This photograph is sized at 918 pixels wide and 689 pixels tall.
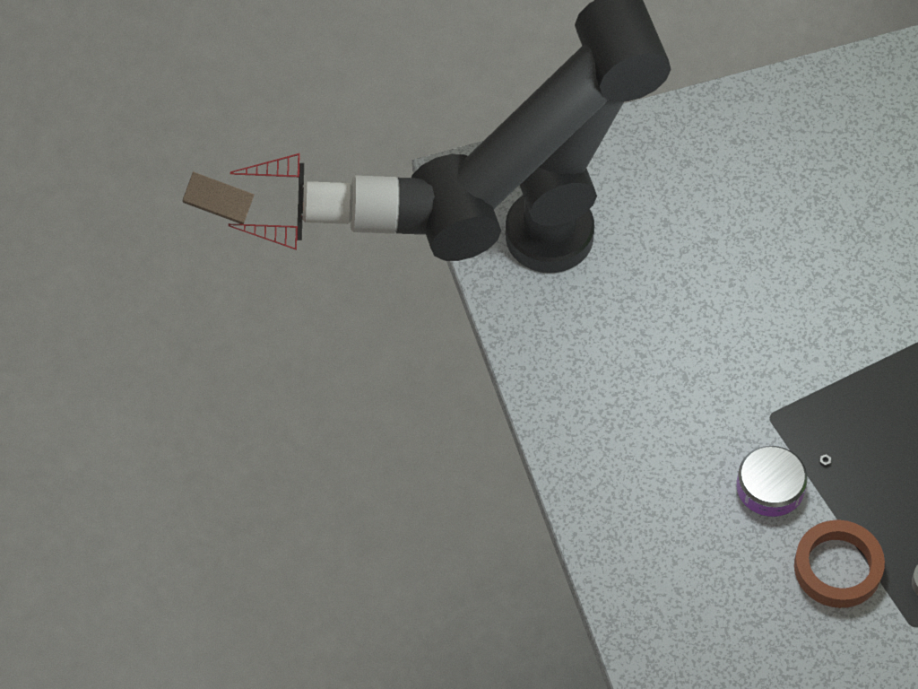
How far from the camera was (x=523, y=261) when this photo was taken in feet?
10.351

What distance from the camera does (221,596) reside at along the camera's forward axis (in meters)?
3.842

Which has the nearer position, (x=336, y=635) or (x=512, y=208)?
(x=512, y=208)

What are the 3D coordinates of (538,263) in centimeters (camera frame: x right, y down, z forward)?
(10.3, -10.6, 314.0)

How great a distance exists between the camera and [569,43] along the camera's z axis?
4401 mm

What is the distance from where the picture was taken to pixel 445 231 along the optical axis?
288.0 cm

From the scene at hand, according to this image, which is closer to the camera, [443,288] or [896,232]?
[896,232]

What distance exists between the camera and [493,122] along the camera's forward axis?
14.148ft

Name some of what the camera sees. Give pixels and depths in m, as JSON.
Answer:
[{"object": "can", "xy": [771, 481], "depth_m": 2.961}]

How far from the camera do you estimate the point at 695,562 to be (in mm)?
2944

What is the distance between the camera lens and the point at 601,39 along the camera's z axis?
9.332ft

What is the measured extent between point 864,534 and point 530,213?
57.4cm

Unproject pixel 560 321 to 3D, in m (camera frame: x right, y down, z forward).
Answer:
(0.132, -0.030, 3.123)

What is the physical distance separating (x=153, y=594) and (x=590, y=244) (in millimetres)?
1088

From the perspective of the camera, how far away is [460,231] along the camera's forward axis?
9.486 feet

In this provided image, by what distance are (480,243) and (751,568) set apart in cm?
51.4

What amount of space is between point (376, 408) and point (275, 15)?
2.800ft

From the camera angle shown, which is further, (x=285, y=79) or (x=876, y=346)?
(x=285, y=79)
